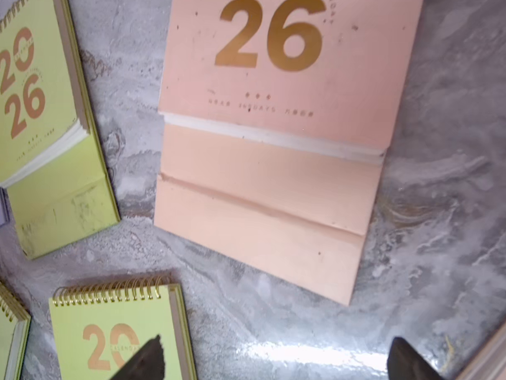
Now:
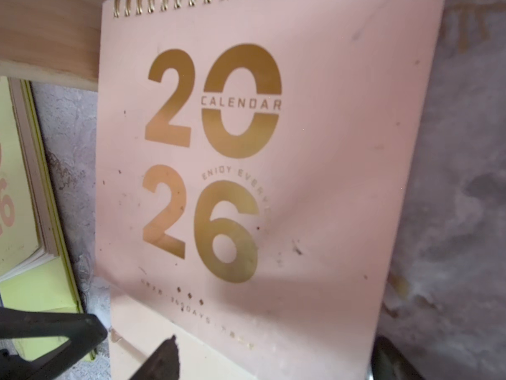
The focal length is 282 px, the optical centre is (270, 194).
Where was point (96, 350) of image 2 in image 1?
[121, 215]
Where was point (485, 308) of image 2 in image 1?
[419, 68]
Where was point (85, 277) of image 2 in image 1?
[113, 152]
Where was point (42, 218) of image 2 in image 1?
[78, 99]
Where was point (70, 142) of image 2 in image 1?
[108, 36]
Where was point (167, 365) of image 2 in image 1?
on the gripper
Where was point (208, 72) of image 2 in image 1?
out of view
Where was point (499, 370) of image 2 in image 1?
[426, 102]
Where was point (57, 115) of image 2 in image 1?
[95, 15]
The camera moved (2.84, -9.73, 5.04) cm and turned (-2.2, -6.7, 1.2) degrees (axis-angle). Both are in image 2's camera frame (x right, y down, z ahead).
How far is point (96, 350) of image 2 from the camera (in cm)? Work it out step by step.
Match in image 1: (121, 215)
Lens distortion: small, but non-square pixels can throw off triangulation
Depth by eye ≈ 20.5 cm
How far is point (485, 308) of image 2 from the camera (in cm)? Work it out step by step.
Match in image 1: (419, 68)
Lens distortion: small, but non-square pixels can throw off triangulation
Depth by eye ≈ 8.1 cm
